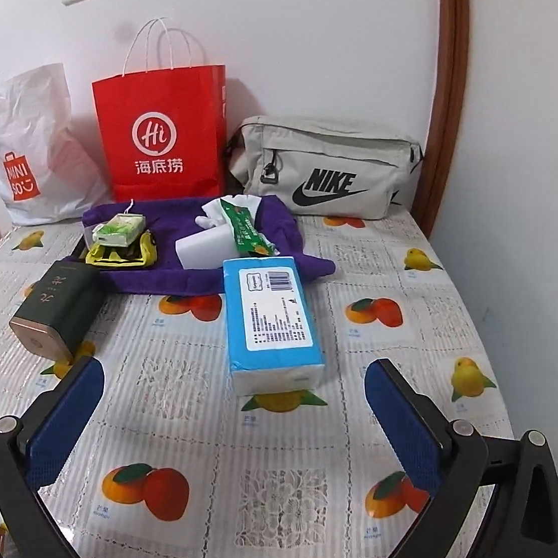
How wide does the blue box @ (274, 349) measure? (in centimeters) 8.7 centimeters
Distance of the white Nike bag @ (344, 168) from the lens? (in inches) 20.2 inches
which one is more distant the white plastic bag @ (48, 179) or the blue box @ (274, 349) the white plastic bag
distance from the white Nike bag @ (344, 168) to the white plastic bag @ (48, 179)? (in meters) 0.546 meters
